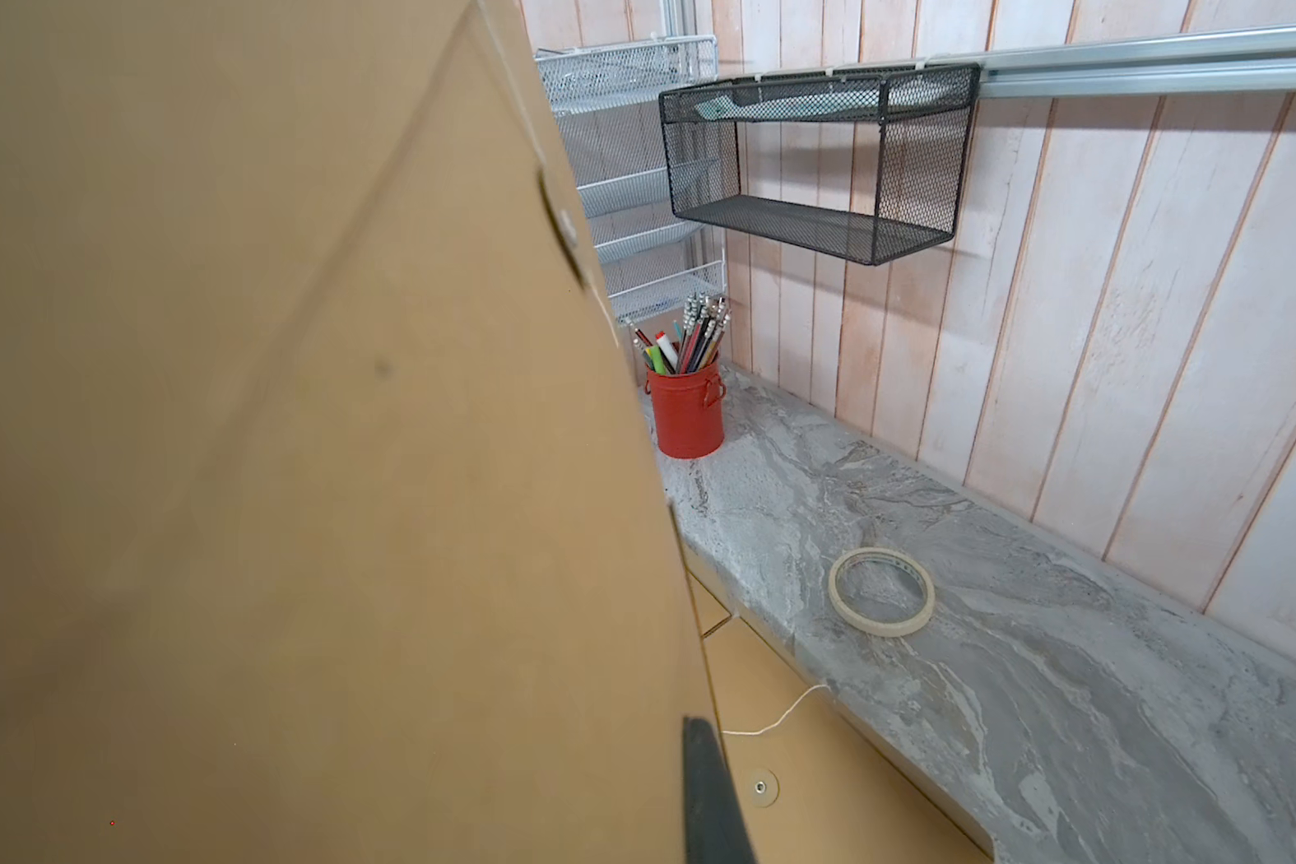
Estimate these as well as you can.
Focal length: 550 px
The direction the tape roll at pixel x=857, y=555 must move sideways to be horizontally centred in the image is left.
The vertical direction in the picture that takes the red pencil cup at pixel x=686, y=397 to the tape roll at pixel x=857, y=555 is down.
